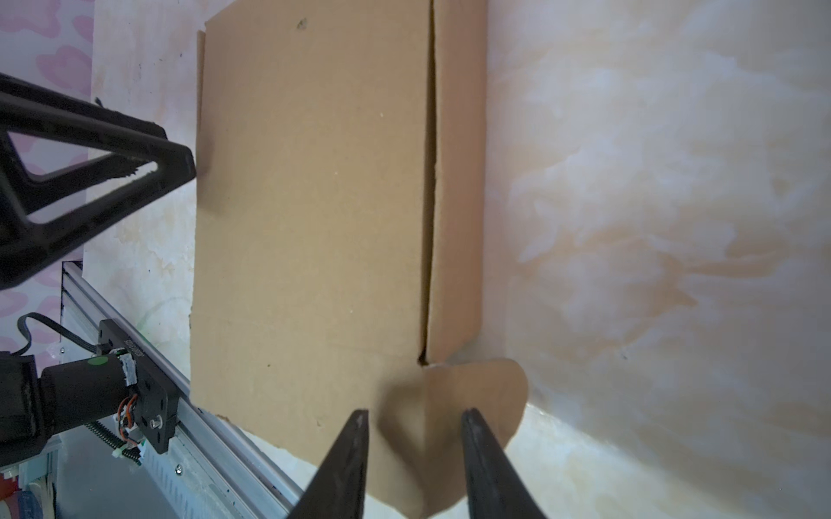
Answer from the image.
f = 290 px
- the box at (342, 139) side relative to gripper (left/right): Left
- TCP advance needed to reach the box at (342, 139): 6 centimetres
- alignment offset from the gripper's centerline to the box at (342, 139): 3 centimetres to the left, 8 centimetres up
